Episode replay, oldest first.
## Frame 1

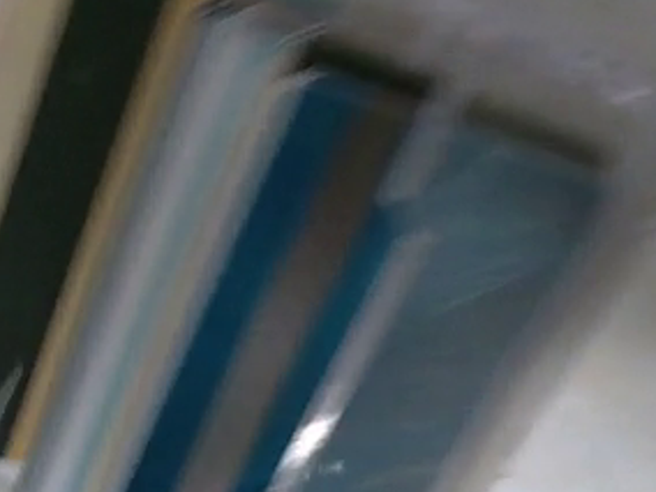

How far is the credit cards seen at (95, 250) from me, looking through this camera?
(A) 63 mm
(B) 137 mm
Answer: B
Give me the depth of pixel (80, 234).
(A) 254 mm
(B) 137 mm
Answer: B
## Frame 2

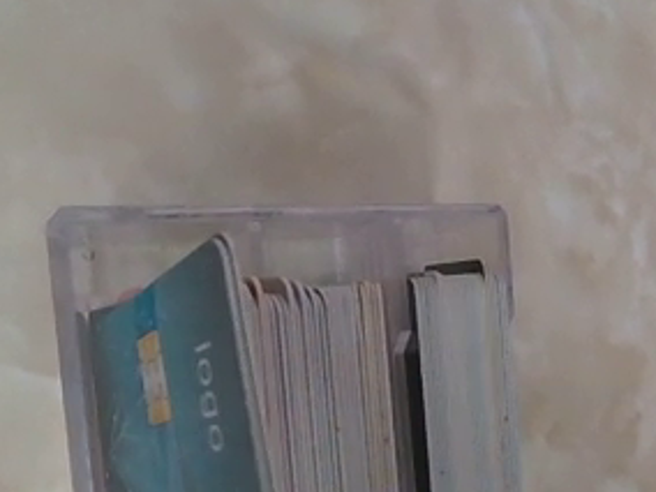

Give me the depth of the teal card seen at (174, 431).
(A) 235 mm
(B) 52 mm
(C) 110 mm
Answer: C
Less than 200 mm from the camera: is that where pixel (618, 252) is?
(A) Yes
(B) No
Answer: B
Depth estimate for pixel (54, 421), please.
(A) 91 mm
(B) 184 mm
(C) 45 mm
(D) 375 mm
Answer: B
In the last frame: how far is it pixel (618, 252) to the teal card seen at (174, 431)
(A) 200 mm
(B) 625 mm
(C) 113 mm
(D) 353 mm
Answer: A
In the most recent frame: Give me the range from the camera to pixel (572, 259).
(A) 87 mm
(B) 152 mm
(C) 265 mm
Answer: C
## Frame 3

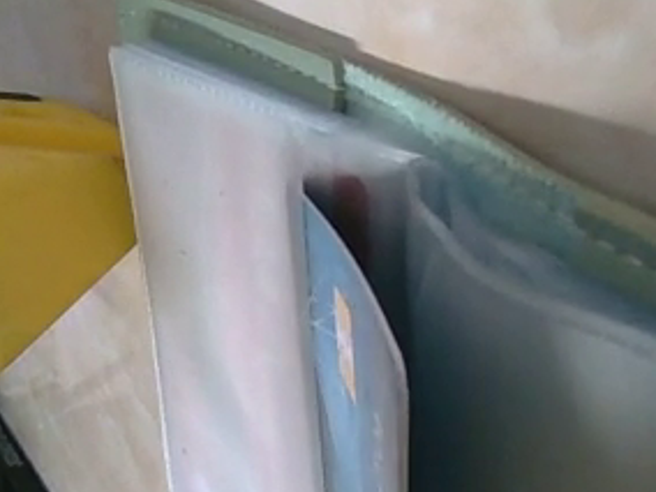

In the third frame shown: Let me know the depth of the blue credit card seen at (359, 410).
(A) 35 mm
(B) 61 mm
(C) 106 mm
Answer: C
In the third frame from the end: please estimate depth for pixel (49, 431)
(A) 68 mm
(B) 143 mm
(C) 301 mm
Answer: B
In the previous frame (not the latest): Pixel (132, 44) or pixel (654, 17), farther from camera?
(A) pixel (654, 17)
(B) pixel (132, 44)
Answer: A
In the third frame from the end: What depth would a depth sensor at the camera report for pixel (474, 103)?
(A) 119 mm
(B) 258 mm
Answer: A
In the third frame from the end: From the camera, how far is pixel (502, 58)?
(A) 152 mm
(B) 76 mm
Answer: A
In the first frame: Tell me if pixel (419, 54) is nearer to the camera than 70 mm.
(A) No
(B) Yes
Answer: A
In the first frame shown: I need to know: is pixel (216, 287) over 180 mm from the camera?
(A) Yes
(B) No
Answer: B
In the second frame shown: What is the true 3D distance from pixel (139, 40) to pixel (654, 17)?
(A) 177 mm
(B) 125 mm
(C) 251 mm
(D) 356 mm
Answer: A
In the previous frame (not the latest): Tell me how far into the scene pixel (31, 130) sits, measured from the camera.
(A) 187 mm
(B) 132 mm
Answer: A
